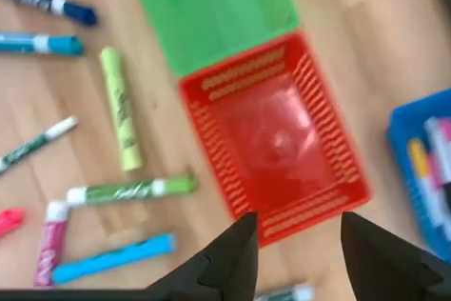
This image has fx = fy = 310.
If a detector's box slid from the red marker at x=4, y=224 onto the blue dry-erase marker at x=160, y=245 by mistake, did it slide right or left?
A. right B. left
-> A
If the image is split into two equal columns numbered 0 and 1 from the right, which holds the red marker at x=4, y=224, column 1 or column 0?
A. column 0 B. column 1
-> B
